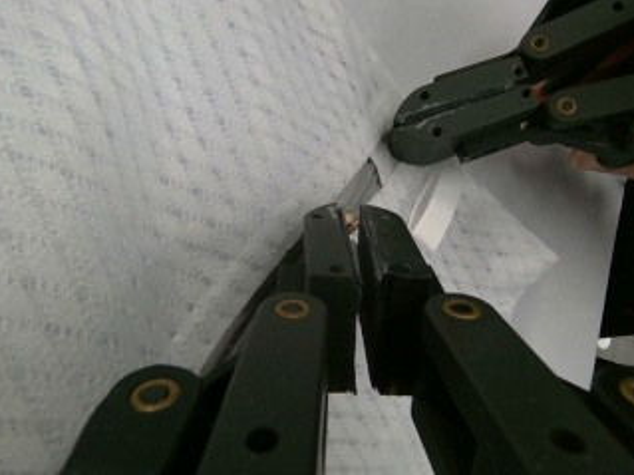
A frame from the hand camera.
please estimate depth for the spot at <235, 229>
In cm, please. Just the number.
10.5
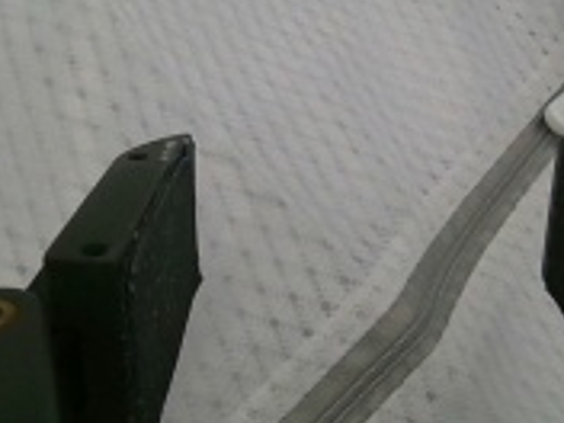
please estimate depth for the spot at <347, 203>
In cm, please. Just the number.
17.4
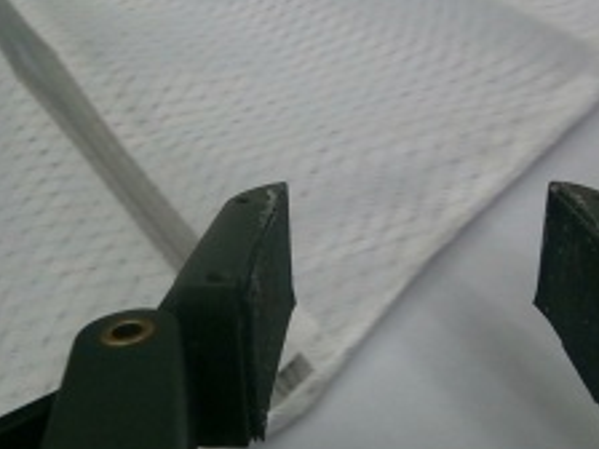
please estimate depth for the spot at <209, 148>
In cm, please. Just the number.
20.1
